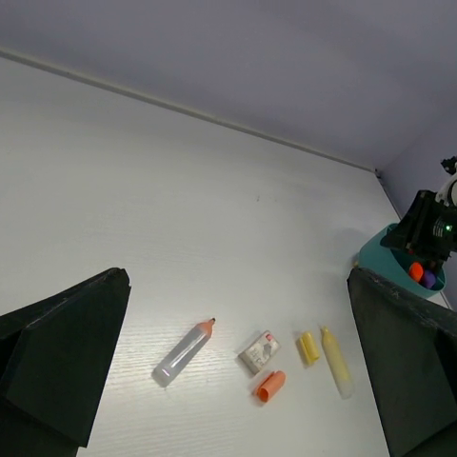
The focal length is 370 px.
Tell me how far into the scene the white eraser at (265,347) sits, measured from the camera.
0.485 meters.
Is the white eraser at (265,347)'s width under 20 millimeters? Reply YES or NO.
NO.
